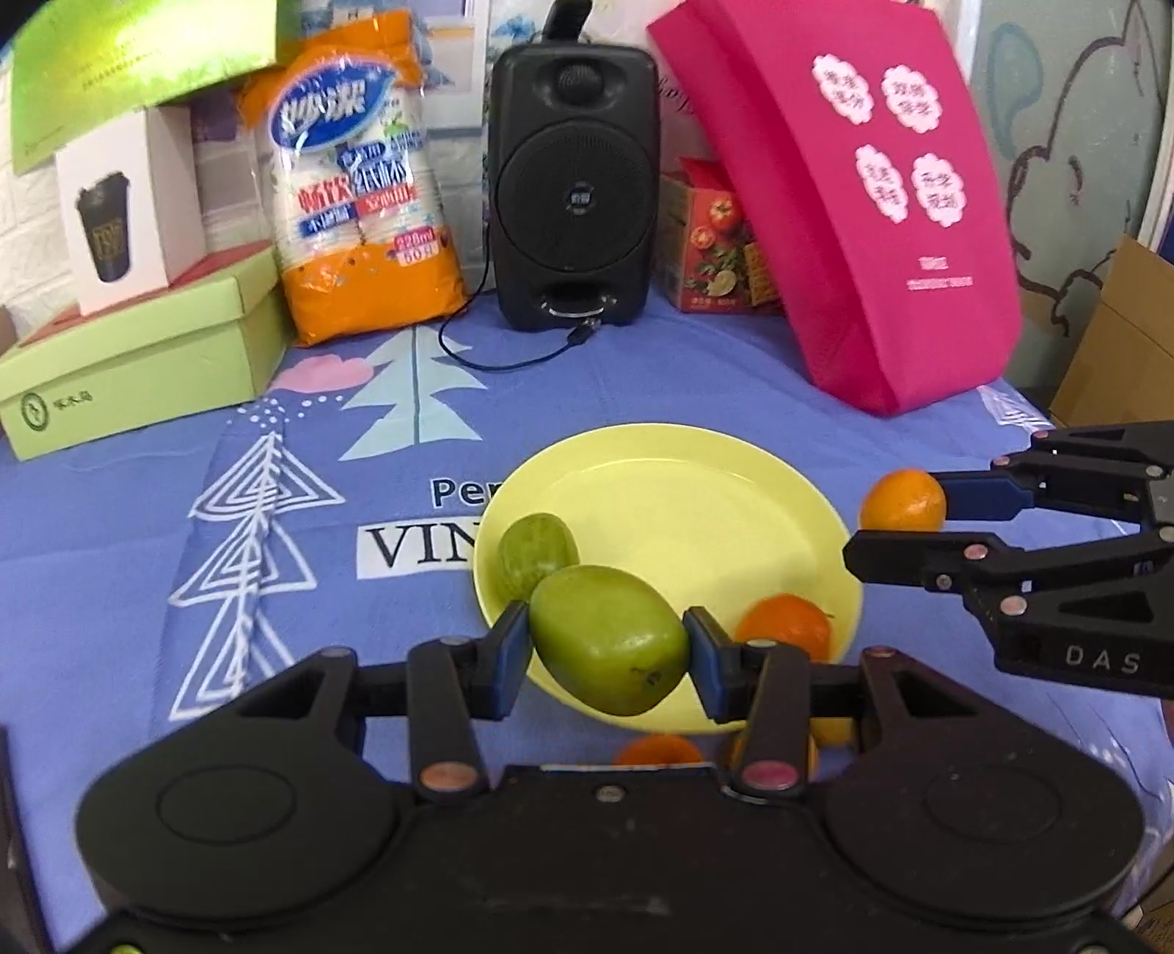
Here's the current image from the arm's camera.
Query: If the image is split into two equal columns numbered 0 and 1 from the left, which holds the green box @ column 202, row 346, column 1 or column 0?
Result: Column 0.
Query: First claim: the black speaker is closer to the camera than the green mango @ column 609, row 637. Second claim: the green mango is closer to the camera than the black speaker. Which should be accepted, the second claim or the first claim?
Result: The second claim.
